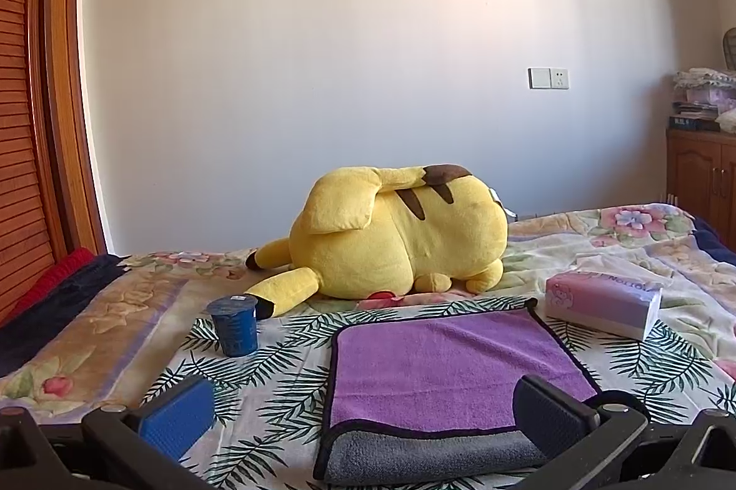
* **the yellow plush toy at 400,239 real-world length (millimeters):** 379
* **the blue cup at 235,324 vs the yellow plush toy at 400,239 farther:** yellow plush toy
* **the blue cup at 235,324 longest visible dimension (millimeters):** 81
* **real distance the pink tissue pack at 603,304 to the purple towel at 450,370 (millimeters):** 229
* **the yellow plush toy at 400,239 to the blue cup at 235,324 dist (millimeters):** 332
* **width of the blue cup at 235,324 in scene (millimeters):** 57
